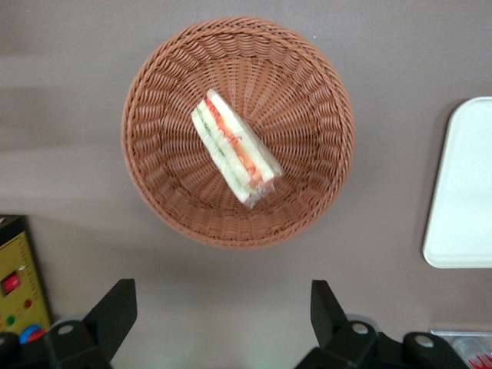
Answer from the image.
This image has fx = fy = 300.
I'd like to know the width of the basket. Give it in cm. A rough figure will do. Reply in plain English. It measures about 29cm.
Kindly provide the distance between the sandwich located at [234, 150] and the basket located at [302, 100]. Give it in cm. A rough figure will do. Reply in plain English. About 13cm, straight-line.
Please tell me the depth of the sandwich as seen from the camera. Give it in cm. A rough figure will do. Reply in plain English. Depth: 33cm.
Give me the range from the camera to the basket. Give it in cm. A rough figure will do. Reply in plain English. About 40cm from the camera.
